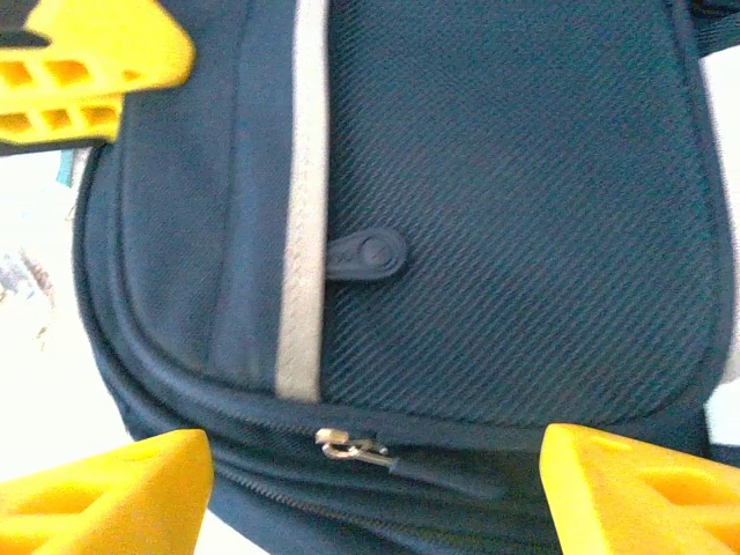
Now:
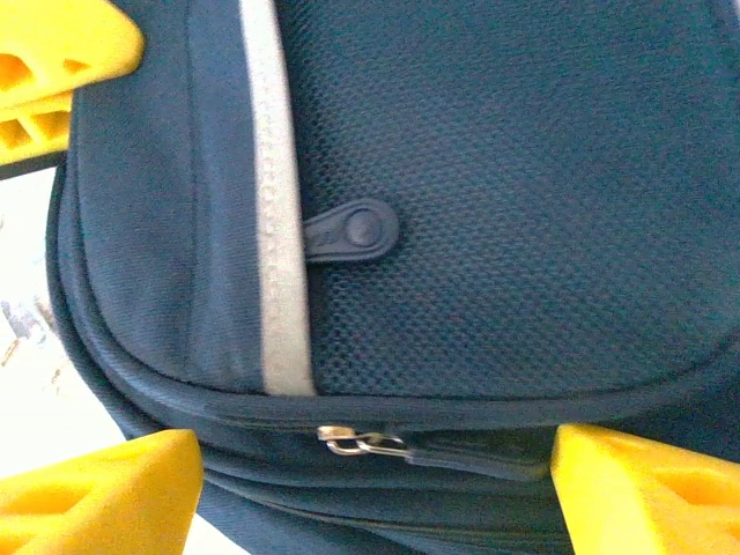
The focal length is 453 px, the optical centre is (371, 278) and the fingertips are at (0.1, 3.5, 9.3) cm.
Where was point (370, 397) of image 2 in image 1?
[367, 408]
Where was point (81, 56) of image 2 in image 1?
[139, 67]
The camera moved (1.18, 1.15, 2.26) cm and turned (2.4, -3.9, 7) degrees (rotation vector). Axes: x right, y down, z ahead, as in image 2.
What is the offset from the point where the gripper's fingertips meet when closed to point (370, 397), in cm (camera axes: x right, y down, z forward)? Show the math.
Match in image 1: (367, 408)
Lens distortion: small
Without the rotation = (367, 408) rotated by (-2.4, 3.9, -7) degrees = (415, 427)
Parallax in x = 415 - 370 = 45 px
Pixels from centre = 415 - 371 = 44 px
Depth = (focal length · move right - pixels from centre · move ahead) / parallax = (453 · 1.18 - 44 · 2.26) / 45 = (534.54 - 99.44) / 45 = 435.1 / 45 = 9.7 cm
Right of the camera = (x - centre x) · depth / focal length = (370 - 371) · 9.7 / 453 = 0.0 cm
Down from the camera = (y - centre y) · depth / focal length = (397 - 278) · 9.7 / 453 = 2.5 cm
Offset = (right, down, depth) - fingertips = (0.0, 2.5, 9.7) - (0.1, 3.5, 9.3) = (-0.1, -1.0, 0.4) cm
Between the fingers? maybe
